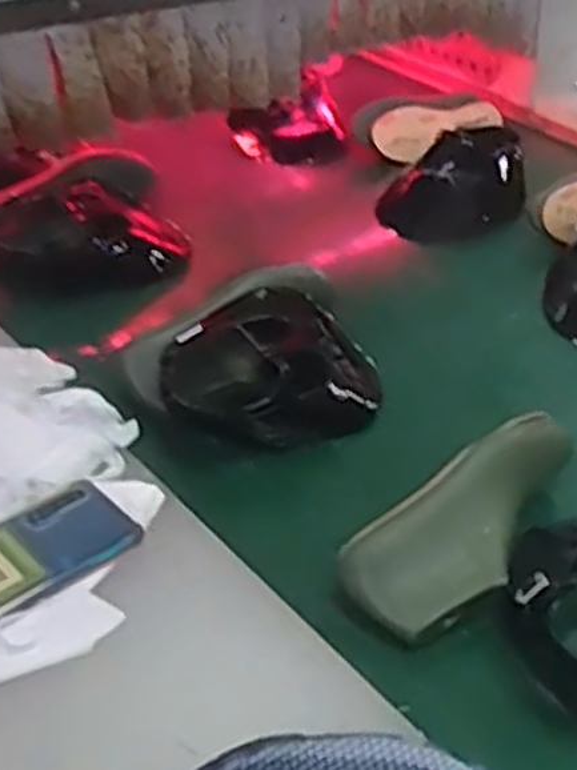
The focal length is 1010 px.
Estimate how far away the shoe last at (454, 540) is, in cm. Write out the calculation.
Endpoints: (356, 606), (570, 437)
Actual size ≈ 20.1 cm
Apparent size = sqrt((570 - 356)^2 + (606 - 437)^2) = 273 px
Distance = focal length * actual size / apparent size = 1010 * 20.1 / 273 = 74.4 cm
